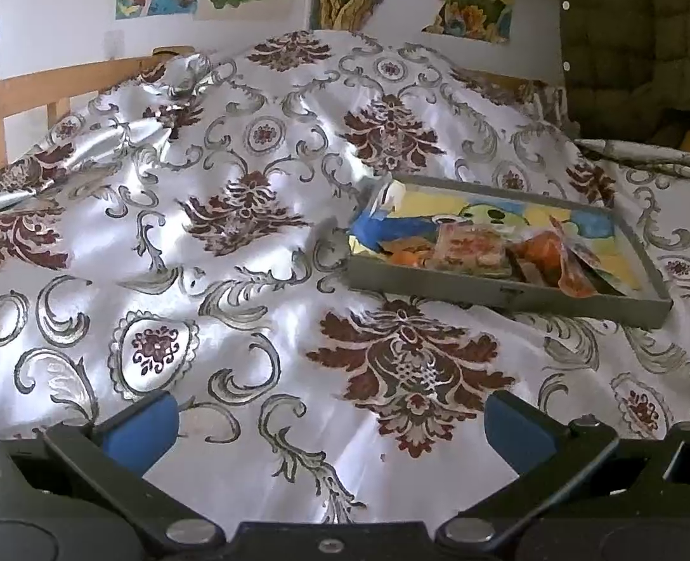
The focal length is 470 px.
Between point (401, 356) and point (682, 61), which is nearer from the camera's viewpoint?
point (401, 356)

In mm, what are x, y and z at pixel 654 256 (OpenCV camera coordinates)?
(417, -33, 544)

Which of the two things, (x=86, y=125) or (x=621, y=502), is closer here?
(x=621, y=502)

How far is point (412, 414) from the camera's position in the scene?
0.327 metres

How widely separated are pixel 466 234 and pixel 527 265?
84 mm

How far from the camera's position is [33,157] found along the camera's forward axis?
49.9 cm

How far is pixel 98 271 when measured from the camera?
0.373m

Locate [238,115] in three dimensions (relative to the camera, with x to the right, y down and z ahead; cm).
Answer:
(-16.7, -25.9, 70.5)

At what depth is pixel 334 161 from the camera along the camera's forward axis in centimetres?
67.8

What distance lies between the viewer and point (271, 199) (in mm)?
618

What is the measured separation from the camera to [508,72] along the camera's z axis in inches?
44.85

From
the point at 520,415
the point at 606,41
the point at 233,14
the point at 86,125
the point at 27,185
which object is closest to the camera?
the point at 520,415

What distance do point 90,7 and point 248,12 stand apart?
483 millimetres

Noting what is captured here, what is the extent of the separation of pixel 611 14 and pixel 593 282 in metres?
0.665

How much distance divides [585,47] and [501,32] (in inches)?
13.07

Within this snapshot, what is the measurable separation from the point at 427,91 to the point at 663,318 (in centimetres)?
55.9

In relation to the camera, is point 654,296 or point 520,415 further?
point 654,296

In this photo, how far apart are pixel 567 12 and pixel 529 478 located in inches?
42.13

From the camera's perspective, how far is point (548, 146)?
763 millimetres

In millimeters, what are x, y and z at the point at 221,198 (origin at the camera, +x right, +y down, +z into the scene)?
(-160, -107, 599)

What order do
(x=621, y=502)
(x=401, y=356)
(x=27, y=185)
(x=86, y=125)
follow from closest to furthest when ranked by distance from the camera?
(x=621, y=502)
(x=401, y=356)
(x=27, y=185)
(x=86, y=125)

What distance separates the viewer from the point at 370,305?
0.462m

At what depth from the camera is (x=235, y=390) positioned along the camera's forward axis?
30.7 centimetres
